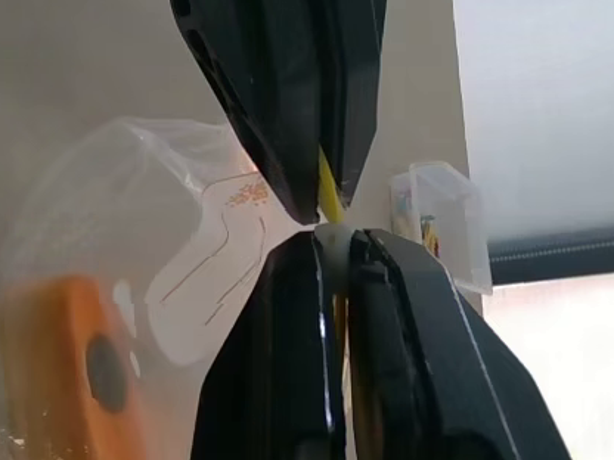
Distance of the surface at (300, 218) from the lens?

Looks like 10.5 cm.

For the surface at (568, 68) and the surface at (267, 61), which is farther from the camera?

Looks like the surface at (568, 68).

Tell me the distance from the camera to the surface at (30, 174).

Approximately 20.6 cm.

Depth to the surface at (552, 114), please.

Depth: 89.1 cm.

